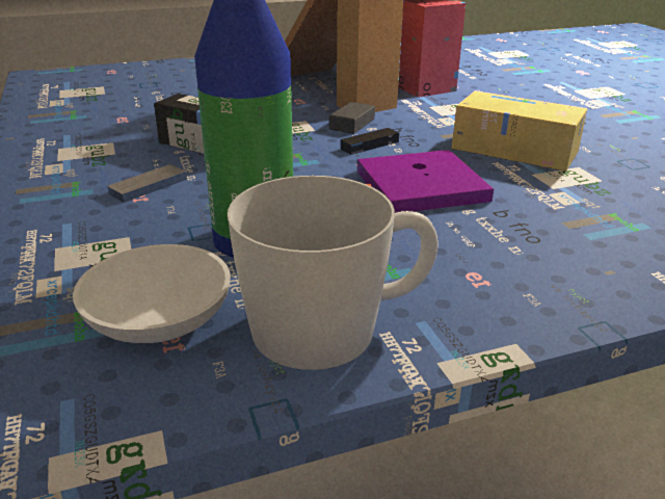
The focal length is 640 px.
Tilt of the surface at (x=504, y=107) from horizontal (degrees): 1
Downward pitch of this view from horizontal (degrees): 31
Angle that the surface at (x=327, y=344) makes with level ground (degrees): 82
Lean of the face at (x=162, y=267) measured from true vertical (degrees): 38
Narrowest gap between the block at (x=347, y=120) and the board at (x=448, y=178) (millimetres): 90
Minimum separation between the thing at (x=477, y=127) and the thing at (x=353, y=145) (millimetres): 53
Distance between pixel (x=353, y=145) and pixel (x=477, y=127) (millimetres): 119
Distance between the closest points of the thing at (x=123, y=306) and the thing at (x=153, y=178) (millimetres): 126
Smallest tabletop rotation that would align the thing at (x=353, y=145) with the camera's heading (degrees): 55
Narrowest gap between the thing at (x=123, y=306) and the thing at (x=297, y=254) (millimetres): 10
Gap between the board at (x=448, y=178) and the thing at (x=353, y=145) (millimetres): 38
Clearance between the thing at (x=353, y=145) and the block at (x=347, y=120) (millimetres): 24
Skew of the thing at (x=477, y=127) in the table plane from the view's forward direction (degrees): 61
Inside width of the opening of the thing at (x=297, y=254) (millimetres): 86
